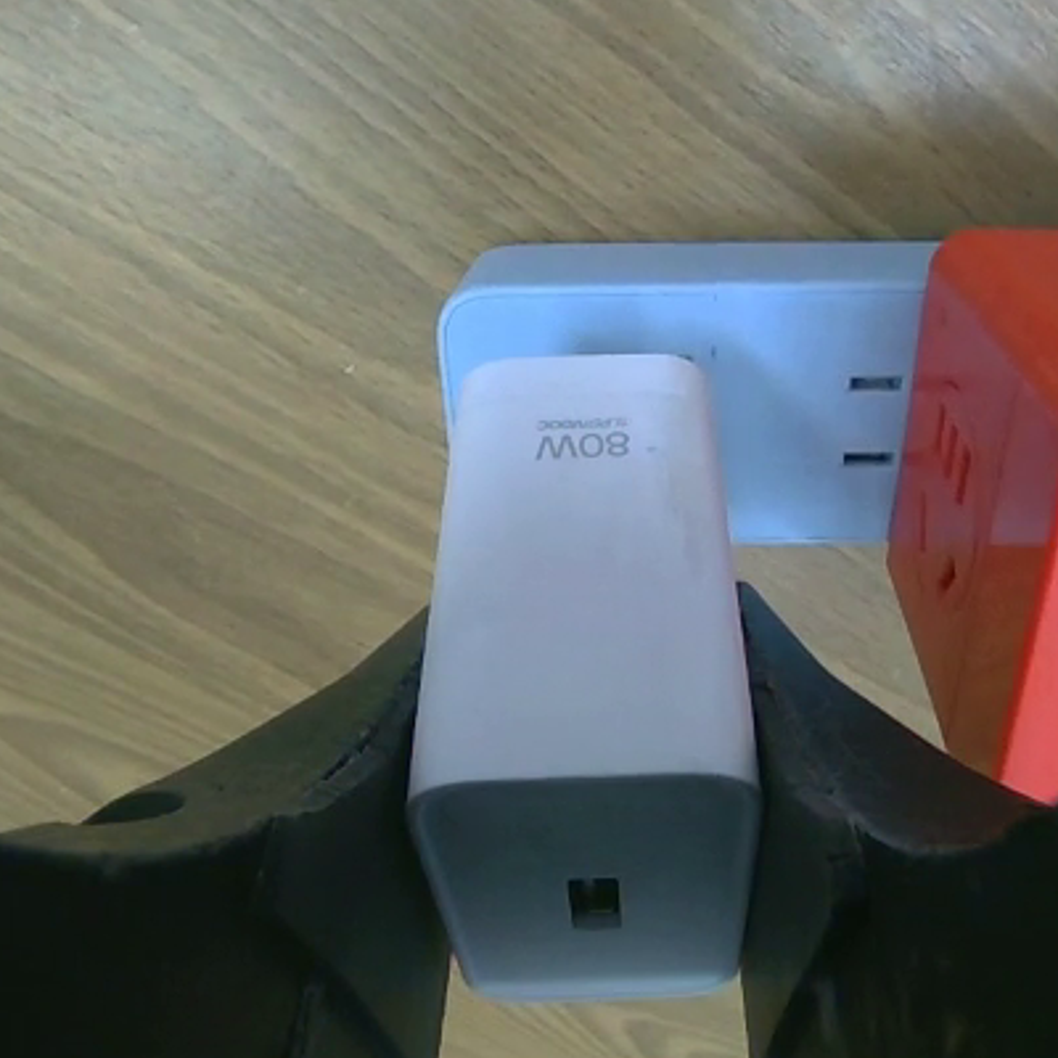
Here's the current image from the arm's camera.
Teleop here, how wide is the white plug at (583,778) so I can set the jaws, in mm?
Approx. 30 millimetres.
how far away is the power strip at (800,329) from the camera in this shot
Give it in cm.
Approx. 15.0 centimetres.
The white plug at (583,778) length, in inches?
Approx. 2.8 inches.
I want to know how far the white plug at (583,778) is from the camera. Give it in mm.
Approx. 92 millimetres.
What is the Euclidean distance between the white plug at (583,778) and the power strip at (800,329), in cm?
Approx. 8.0 centimetres.
